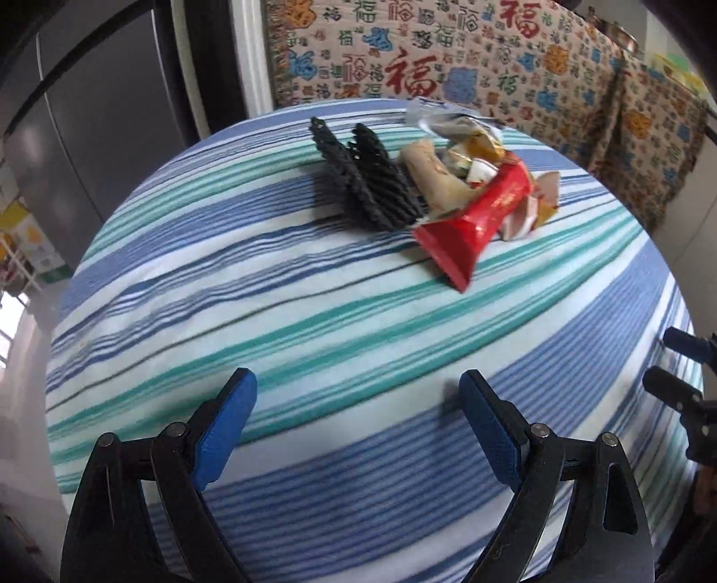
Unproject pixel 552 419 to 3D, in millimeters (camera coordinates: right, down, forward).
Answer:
(93, 59, 97)

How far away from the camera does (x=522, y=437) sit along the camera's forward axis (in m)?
0.064

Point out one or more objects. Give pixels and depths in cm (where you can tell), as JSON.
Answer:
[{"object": "glossy red wrapper", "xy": [471, 224], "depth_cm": 13.4}, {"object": "black foam mesh sleeve", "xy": [368, 180]}]

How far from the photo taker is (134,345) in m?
0.115

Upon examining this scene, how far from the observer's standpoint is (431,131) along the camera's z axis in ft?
0.682

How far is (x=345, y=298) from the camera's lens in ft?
0.448

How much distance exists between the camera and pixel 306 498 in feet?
0.271

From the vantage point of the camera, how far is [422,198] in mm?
182

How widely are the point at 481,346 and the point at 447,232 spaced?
6.0cm

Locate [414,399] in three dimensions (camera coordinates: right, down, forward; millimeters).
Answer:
(24, 44, 108)

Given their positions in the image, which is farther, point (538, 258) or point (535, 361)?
point (538, 258)

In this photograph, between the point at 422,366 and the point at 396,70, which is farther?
the point at 396,70

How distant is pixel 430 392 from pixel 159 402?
12.6 cm

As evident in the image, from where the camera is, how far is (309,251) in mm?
155

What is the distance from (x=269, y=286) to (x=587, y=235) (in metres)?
0.256

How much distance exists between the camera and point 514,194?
0.144 meters

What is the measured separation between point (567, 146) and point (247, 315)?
926mm
